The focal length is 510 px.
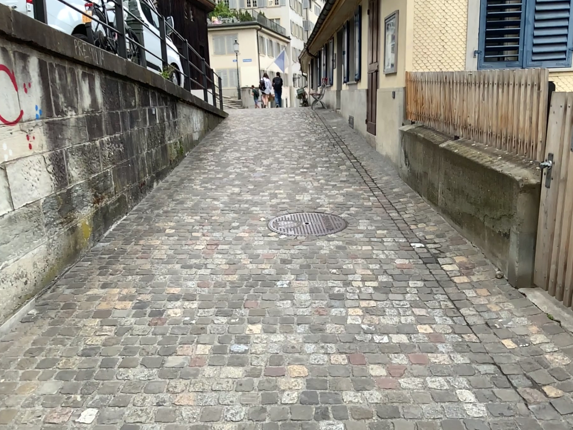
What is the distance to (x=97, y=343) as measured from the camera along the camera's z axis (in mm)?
2688

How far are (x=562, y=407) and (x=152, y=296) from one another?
2.30 m

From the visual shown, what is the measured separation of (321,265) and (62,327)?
1730 millimetres

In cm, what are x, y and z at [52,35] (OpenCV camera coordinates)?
(-156, -120, 339)

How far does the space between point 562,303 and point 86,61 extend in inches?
146

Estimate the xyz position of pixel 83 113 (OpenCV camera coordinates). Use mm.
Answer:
(-1595, -798, 3991)

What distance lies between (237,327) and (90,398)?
859mm

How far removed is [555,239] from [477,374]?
1059 millimetres

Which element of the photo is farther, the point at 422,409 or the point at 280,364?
the point at 280,364

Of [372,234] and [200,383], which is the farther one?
[372,234]

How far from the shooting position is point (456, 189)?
4231mm

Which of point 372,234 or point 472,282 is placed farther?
point 372,234

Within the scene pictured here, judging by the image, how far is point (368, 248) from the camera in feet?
13.0

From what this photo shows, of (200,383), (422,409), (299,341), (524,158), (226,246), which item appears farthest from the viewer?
(226,246)

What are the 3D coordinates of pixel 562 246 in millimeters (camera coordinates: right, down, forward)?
(1565, 177, 2882)

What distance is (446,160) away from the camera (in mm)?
4398

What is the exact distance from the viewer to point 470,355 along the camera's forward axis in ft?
8.31

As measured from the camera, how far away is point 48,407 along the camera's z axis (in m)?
2.19

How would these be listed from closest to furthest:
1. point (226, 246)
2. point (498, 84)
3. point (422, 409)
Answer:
point (422, 409) < point (498, 84) < point (226, 246)

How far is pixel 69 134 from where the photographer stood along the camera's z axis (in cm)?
370

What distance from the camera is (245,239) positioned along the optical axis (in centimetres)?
421

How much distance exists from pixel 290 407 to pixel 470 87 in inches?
117

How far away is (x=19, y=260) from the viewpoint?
2.97 metres
